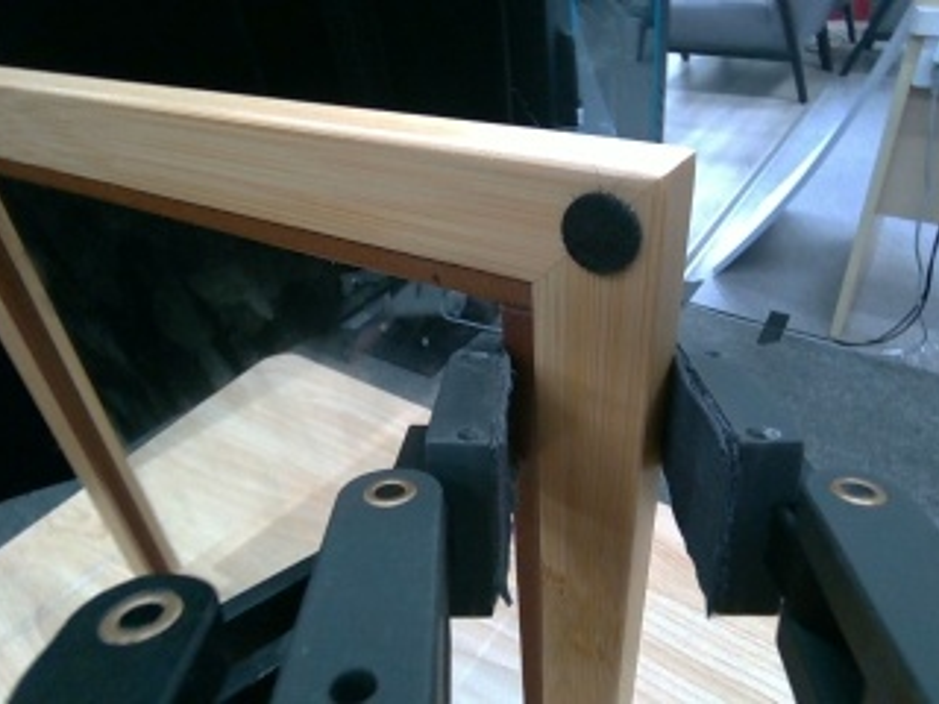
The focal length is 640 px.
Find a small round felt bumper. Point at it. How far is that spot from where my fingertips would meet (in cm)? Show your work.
Where the fingertips would meet: pixel (586, 388), depth ≈ 11.2 cm
Small round felt bumper: pixel (605, 233), depth ≈ 7.9 cm
Ahead = object depth - fingertip depth = 7.9 - 11.2 = -3.3 cm
Right of the fingertips ≈ 0.0 cm
Down from the fingertips ≈ -2.1 cm
Straight-line distance = sqrt(ahead^2 + right^2 + down^2) = sqrt((-3.3)^2 + 0.0^2 + (-2.1)^2) = 3.9 cm
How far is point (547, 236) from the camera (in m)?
0.08
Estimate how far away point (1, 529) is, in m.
1.10
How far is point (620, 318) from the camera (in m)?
0.08
